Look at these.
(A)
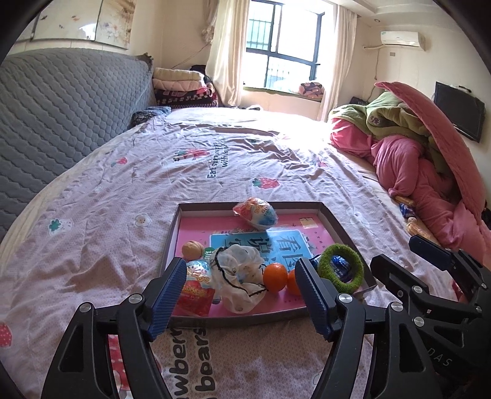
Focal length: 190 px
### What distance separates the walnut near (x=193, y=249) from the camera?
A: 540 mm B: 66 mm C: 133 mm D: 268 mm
D

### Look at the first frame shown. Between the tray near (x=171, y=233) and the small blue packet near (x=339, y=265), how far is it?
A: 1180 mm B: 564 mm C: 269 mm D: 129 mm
C

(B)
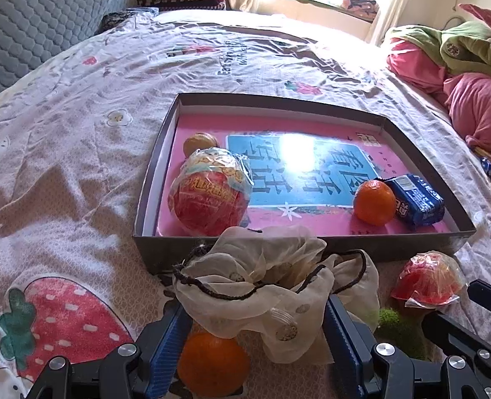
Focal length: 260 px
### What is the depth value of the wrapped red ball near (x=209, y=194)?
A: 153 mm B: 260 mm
A

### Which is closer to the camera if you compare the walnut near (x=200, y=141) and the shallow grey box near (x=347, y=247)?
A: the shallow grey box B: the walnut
A

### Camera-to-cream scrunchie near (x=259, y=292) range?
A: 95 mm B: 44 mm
A

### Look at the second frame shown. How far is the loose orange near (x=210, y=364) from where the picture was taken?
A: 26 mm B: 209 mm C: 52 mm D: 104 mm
D

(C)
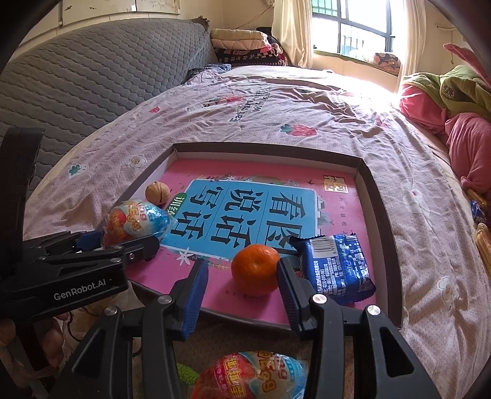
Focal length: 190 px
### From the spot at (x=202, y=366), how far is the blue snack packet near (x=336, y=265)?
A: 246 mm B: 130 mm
B

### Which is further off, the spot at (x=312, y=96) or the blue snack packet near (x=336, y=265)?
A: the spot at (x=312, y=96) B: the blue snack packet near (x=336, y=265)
A

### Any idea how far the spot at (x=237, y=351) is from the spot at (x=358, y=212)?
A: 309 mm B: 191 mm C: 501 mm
B

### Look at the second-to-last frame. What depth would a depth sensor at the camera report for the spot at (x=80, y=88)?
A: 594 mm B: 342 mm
B

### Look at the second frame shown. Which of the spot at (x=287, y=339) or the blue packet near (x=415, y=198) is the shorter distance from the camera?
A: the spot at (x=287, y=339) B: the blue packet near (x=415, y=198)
A

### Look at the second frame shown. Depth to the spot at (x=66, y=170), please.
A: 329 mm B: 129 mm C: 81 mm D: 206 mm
D

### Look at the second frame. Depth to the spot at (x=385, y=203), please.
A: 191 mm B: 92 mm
A

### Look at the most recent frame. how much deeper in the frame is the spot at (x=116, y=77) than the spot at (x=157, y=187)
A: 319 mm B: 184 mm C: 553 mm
A

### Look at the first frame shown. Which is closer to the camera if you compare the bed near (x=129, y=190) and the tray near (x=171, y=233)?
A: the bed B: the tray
B

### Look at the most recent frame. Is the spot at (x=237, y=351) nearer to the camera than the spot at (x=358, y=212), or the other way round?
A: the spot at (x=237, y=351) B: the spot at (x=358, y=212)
A

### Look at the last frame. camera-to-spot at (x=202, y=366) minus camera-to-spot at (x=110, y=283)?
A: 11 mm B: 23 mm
B

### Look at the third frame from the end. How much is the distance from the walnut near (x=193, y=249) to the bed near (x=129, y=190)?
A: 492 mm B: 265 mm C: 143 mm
B

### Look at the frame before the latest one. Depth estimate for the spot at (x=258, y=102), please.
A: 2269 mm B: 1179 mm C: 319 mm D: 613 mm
C

